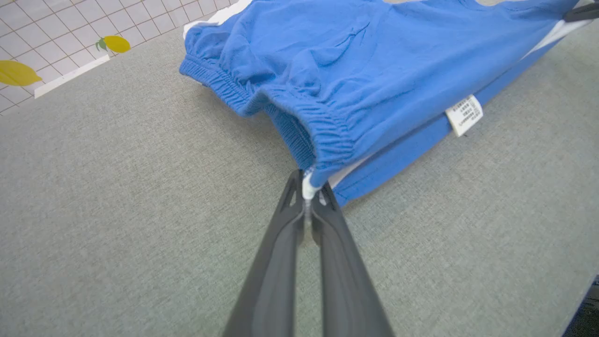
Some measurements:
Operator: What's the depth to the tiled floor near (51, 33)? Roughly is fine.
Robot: 0.55 m
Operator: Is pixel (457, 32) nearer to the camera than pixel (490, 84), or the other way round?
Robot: pixel (490, 84)
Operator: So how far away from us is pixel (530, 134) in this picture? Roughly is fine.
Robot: 0.19 m
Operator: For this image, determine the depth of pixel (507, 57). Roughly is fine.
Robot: 0.18 m
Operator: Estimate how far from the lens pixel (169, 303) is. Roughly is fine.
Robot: 0.14 m
